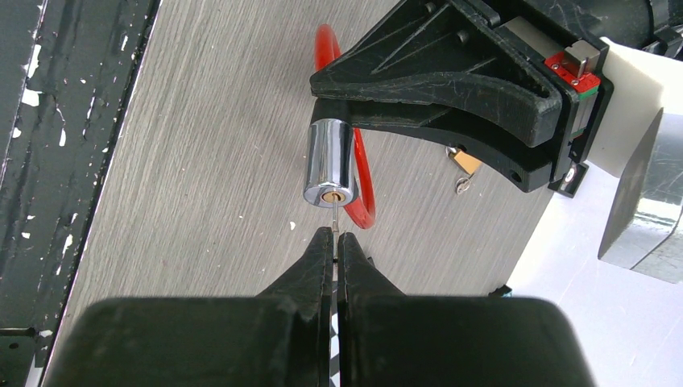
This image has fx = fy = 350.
> What width must the gripper clear to close on the cylinder near <330, 185>? [mm]
23
> Need to know how long the cylinder near <330, 185> is before moving on. [mm]
46
